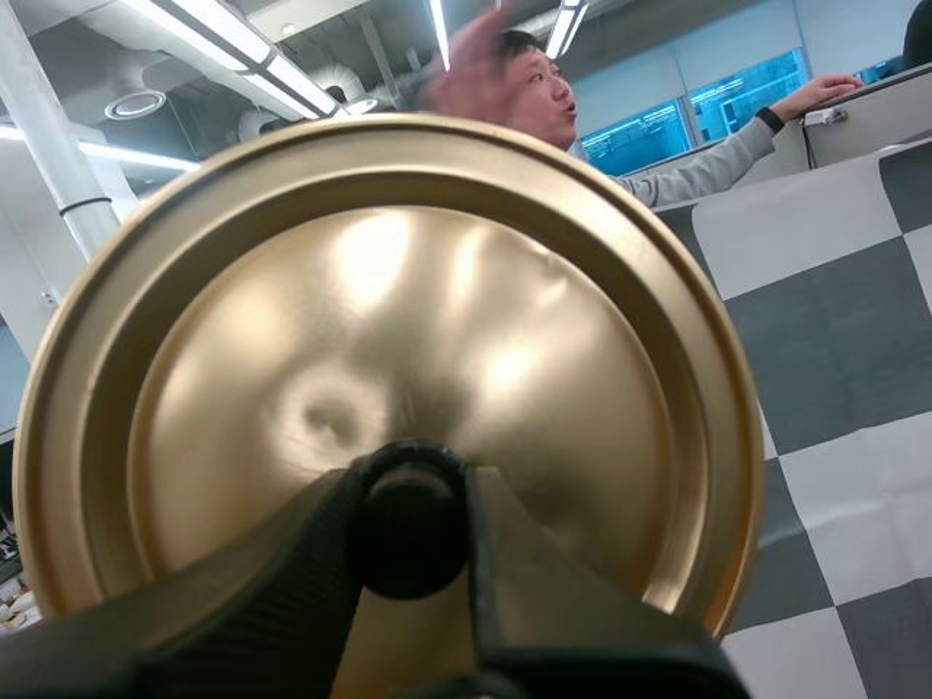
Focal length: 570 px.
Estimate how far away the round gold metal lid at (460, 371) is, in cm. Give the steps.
Real size ≈ 17.7 cm
Edges: (38, 360), (748, 379)
Apparent size = √((748 − 38)² + (379 − 360)²) = 710 px
Depth = focal length × real size / apparent size = 570 × 17.7 / 710 = 14.2 cm
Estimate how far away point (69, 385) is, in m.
0.137
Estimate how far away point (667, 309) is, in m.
0.149
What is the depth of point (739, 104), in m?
5.144
